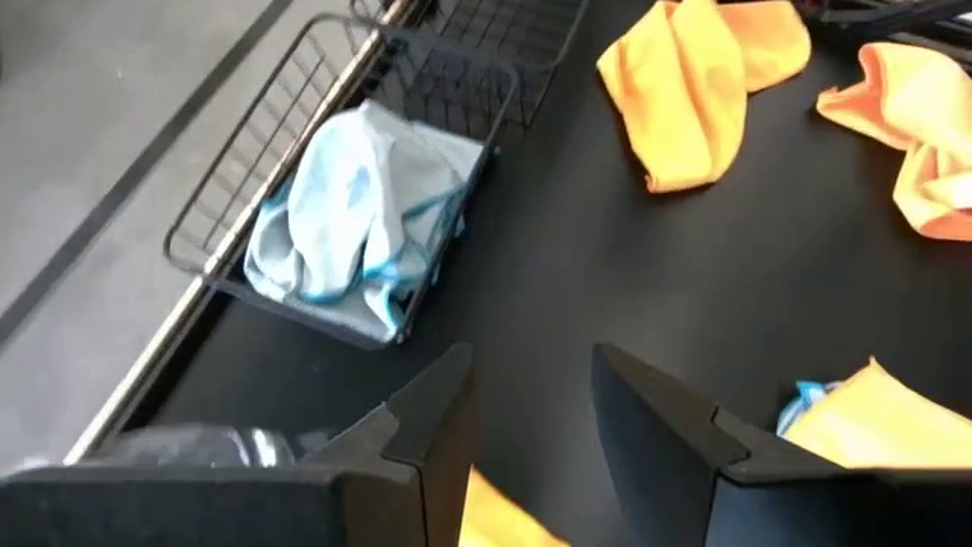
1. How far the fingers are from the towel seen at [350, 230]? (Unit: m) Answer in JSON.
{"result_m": 0.384}
